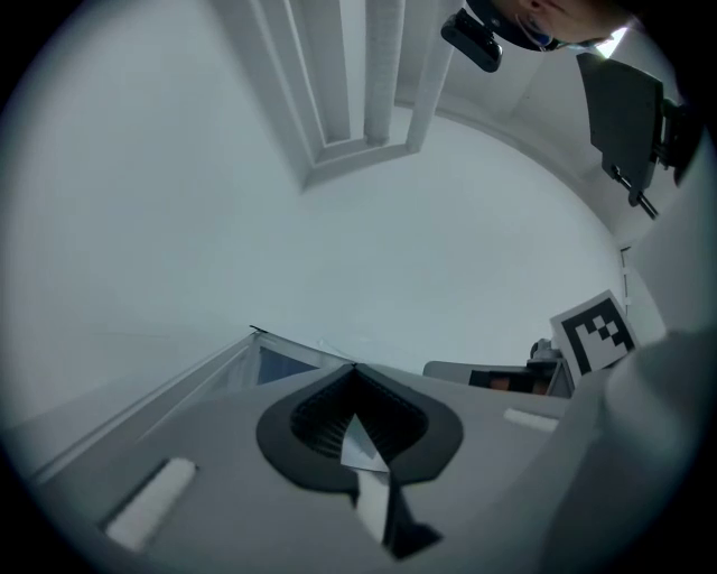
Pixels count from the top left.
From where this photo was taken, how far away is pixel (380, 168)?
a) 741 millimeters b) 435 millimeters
a
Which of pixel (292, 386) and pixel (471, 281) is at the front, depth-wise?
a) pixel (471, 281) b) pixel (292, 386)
b
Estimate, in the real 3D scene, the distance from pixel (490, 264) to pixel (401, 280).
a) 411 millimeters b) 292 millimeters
a
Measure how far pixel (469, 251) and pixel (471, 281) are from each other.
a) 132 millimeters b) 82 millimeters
a
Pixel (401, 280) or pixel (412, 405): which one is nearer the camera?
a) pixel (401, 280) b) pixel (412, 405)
b
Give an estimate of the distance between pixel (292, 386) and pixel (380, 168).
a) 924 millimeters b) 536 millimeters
a
